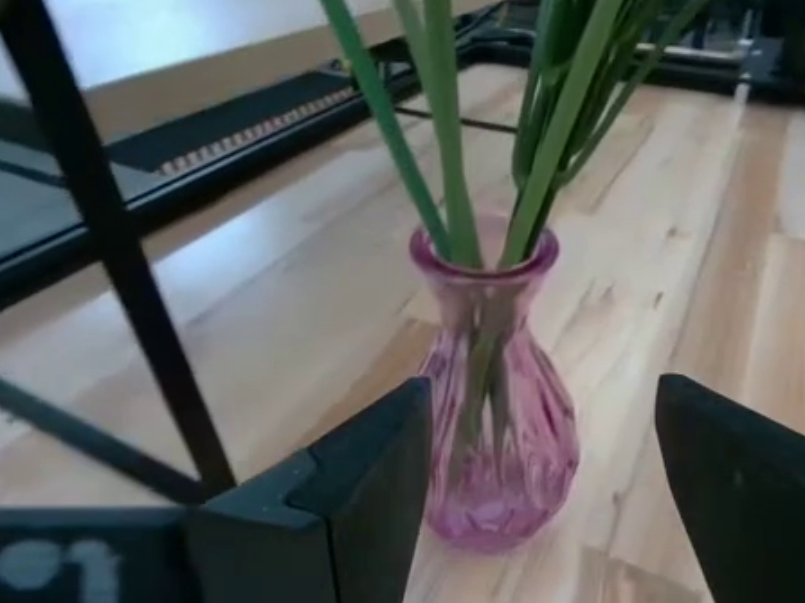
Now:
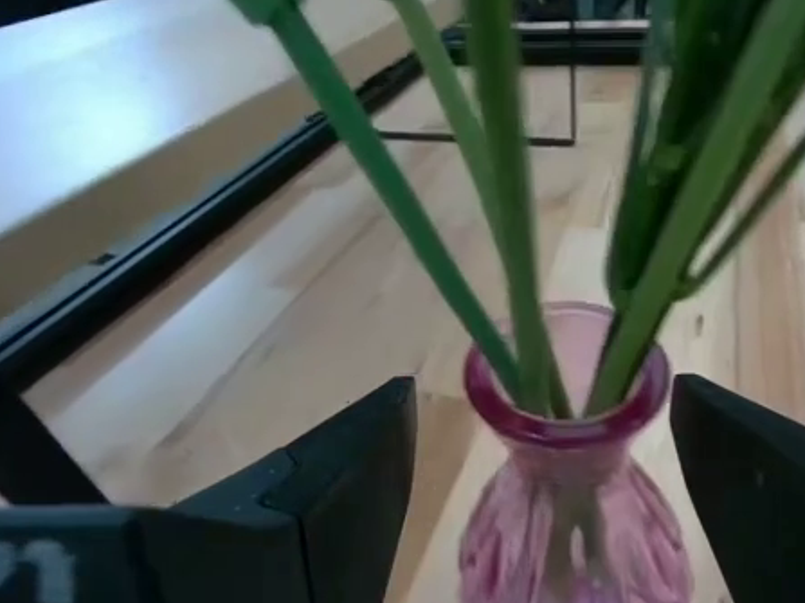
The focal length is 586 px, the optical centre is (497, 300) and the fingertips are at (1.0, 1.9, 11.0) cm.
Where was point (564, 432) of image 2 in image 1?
[476, 273]
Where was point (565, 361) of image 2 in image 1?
[484, 233]
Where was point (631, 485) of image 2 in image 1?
[532, 344]
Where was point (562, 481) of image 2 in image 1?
[478, 326]
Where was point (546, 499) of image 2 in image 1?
[465, 340]
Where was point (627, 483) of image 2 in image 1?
[529, 341]
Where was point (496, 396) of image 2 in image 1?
[431, 255]
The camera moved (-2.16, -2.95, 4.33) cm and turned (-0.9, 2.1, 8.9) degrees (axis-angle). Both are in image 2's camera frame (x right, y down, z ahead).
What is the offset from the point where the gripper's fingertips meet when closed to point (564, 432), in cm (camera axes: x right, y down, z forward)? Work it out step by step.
In image 1: (476, 273)
Lens distortion: small
Corrected for the turn = (476, 273) rotated by (0.9, -2.1, -8.9) degrees = (450, 269)
Parallax in y = 269 - 432 = -163 px
Pixels from centre = 269 - 300 = -31 px
Depth = (focal length × move down - pixels from centre × move ahead) / parallax = (586 × (-2.95) - (-31) × 4.33) / (-163) = (-1728.7 - (-134.23)) / (-163) = -1594.47 / (-163) = 9.8 cm
Right of the camera = (x - centre x) × depth / focal length = (564 - 497) × 9.8 / 586 = 1.1 cm
Down from the camera = (y - centre y) × depth / focal length = (432 - 300) × 9.8 / 586 = 2.2 cm
Offset = (right, down, depth) - fingertips = (1.1, 2.2, 9.8) - (1.0, 1.9, 11.0) = (0.1, 0.3, -1.2) cm
Would the fingertips close on that exact spot? yes
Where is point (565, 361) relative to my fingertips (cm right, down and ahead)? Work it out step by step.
In image 1: (484, 233)
Lens distortion: small
Corrected for the turn = (484, 233) rotated by (0.9, -2.1, -8.9) degrees = (452, 228)
Parallax in y = 228 - 361 = -133 px
Pixels from centre = 228 - 300 = -72 px
Depth = (focal length × move down - pixels from centre × move ahead) / parallax = (586 × (-2.95) - (-72) × 4.33) / (-133) = (-1728.7 - (-311.76)) / (-133) = -1416.94 / (-133) = 10.7 cm
Right of the camera = (x - centre x) × depth / focal length = (565 - 497) × 10.7 / 586 = 1.2 cm
Down from the camera = (y - centre y) × depth / focal length = (361 - 300) × 10.7 / 586 = 1.1 cm
Offset = (right, down, depth) - fingertips = (1.2, 1.1, 10.7) - (1.0, 1.9, 11.0) = (0.2, -0.8, -0.3) cm
Would the fingertips close on that exact spot? yes
